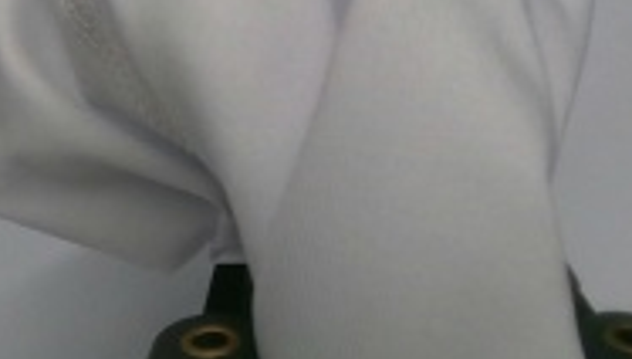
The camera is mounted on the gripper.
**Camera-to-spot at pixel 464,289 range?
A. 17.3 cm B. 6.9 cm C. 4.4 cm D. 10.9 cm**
B

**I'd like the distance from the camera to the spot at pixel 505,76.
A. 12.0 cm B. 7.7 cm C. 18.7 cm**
B

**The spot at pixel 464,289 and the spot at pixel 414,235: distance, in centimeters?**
0.7 cm

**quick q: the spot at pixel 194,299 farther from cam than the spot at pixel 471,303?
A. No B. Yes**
B

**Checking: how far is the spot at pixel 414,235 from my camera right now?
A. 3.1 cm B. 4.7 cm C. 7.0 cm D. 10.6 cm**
C

